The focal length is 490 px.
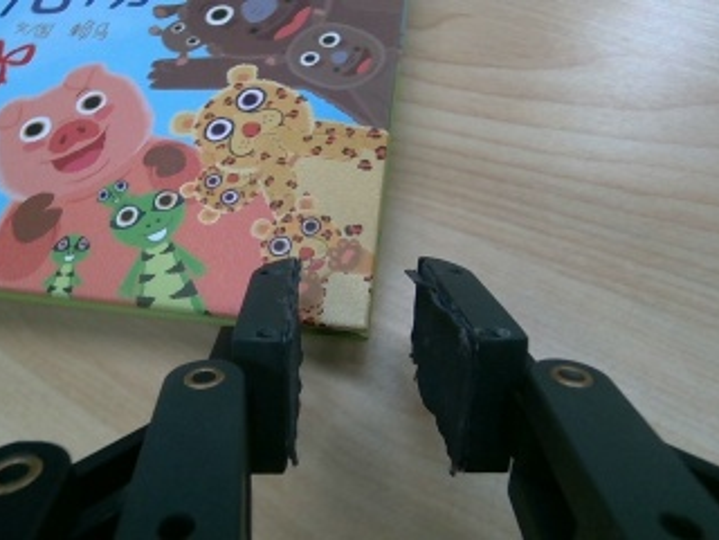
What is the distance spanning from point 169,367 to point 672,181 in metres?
0.148

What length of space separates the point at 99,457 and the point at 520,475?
5.8 centimetres

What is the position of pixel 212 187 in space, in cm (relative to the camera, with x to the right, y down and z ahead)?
(-4.1, -2.3, 13.4)

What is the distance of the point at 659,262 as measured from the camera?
133 mm

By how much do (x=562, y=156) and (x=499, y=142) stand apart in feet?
0.060

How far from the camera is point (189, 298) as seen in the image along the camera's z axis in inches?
4.29

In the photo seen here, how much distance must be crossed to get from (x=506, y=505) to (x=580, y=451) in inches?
2.38

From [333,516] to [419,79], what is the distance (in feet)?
0.446

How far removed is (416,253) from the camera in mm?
138

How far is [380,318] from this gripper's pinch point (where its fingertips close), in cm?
1.8

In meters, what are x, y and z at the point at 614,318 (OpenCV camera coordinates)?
(0.063, 0.012, 0.127)

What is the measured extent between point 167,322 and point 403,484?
74mm

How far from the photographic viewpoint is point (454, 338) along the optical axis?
0.076 m

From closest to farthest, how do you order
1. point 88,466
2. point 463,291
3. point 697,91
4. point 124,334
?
1. point 88,466
2. point 463,291
3. point 124,334
4. point 697,91

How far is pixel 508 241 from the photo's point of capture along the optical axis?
0.454ft

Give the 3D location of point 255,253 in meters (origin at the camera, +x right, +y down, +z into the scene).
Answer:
(-0.024, -0.004, 0.112)

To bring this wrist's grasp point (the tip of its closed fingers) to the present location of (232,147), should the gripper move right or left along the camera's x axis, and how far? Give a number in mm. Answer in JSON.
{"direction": "left", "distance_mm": 36}

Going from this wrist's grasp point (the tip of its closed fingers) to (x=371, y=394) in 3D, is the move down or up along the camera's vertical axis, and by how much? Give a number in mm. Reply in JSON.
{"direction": "down", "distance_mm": 24}

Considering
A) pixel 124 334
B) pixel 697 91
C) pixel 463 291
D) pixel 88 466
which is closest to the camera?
pixel 88 466

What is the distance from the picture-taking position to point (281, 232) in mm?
115

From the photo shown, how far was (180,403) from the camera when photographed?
0.199ft

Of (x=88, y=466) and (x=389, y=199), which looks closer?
(x=88, y=466)

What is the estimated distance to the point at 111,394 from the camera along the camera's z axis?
4.81 inches

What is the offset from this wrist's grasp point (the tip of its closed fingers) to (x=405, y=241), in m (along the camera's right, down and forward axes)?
(0.014, -0.014, 0.027)

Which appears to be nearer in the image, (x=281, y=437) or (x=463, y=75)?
(x=281, y=437)

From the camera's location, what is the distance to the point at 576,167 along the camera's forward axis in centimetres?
14.8
